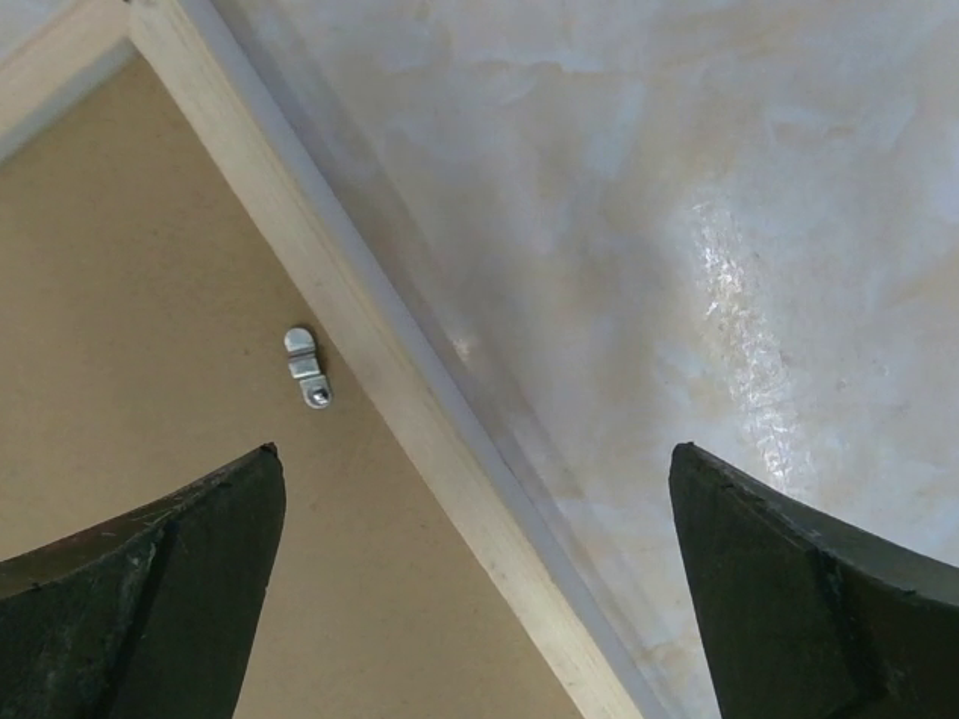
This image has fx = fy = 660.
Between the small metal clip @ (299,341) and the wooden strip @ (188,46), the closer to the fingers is the small metal clip.
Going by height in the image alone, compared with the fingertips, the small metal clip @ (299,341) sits higher.
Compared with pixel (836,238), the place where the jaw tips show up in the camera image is lower.
